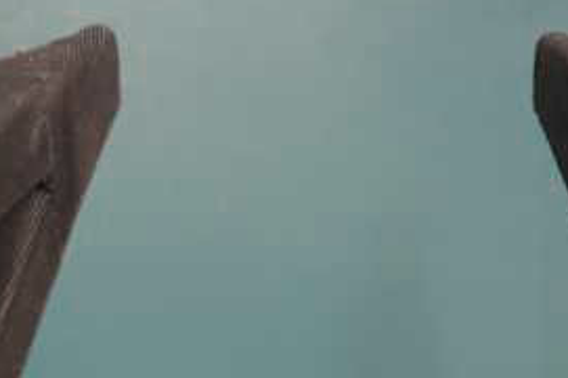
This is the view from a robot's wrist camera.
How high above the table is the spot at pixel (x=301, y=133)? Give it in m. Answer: 0.000 m
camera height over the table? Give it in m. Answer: 0.272 m
